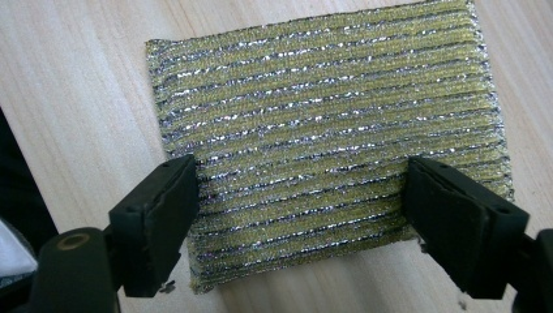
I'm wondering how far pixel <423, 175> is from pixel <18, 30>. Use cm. 15.9
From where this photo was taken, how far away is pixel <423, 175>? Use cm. 8.1
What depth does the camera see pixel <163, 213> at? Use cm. 6.7
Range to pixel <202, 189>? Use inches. 3.6
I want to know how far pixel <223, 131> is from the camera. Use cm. 9.4
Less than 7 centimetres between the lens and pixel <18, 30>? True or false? false
